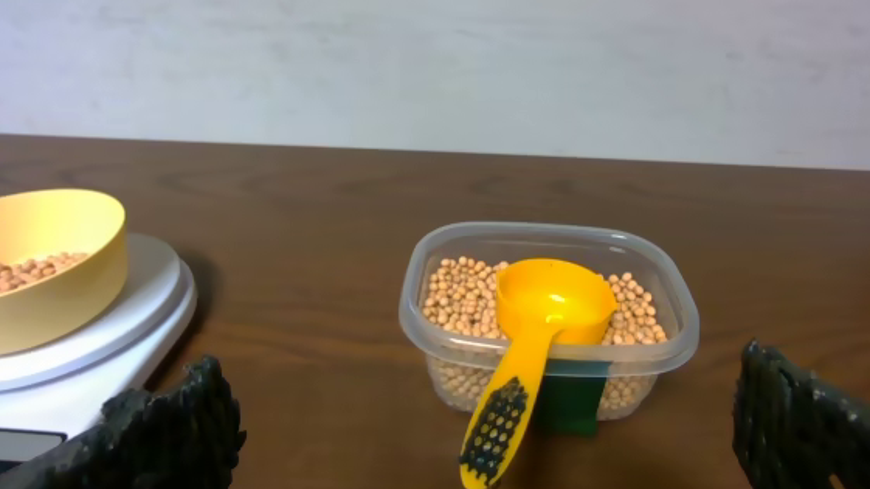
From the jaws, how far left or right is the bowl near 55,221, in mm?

left 276 mm

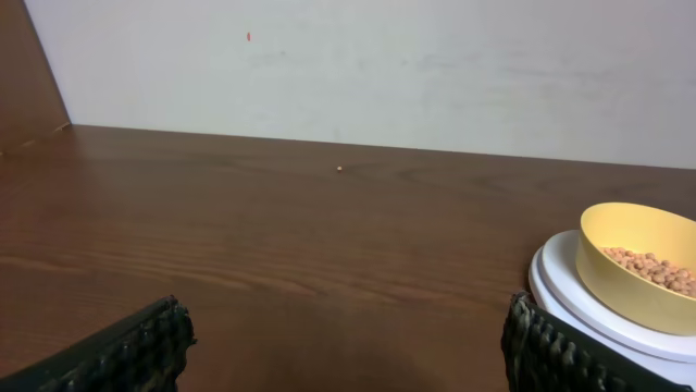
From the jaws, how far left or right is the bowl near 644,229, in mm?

right 262 mm

